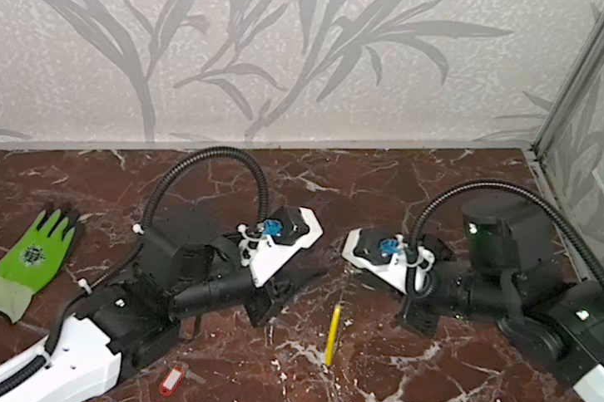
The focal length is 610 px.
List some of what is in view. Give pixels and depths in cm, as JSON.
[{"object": "small red key cap", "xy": [176, 376], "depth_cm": 92.6}, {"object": "green work glove", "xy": [33, 262], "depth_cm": 104.8}]
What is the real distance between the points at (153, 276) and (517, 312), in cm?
32.8
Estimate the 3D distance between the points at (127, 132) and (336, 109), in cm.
42.6
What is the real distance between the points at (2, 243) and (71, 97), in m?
0.310
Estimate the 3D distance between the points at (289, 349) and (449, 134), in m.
0.606
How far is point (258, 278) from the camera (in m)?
0.638
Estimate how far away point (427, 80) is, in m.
1.173
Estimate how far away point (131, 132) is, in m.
1.257
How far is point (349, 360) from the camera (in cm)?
95.2
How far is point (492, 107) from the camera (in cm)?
122.1
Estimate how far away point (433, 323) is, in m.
0.658
